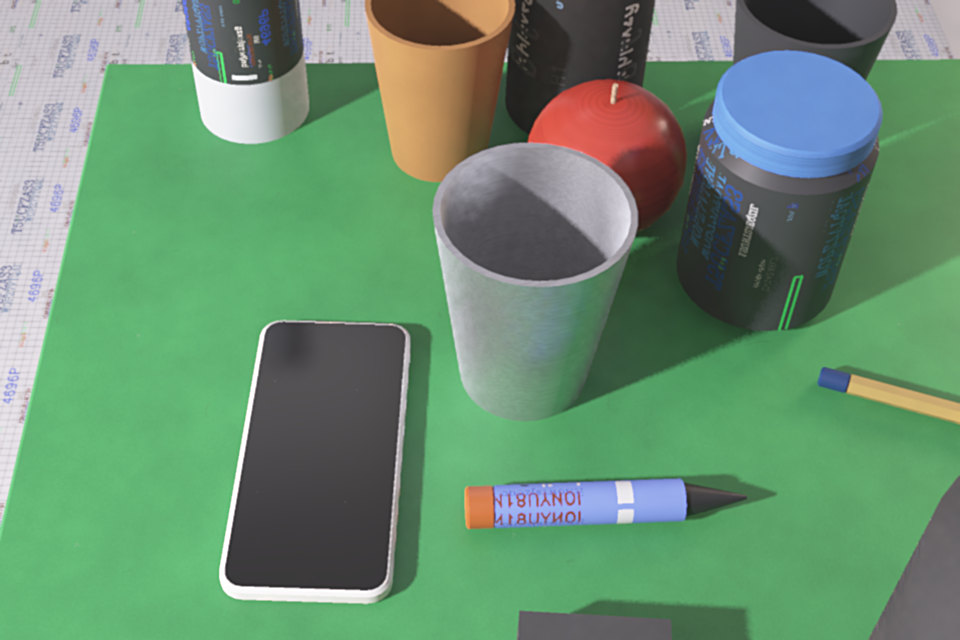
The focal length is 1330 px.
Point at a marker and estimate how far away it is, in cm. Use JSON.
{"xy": [590, 503], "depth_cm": 55.4}
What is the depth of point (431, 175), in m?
0.70
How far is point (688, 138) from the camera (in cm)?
73.2
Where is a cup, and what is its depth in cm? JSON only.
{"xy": [438, 80], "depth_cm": 64.2}
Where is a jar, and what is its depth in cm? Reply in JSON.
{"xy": [777, 189], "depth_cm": 56.7}
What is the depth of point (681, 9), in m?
2.21
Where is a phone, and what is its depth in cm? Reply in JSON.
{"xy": [320, 465], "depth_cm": 57.4}
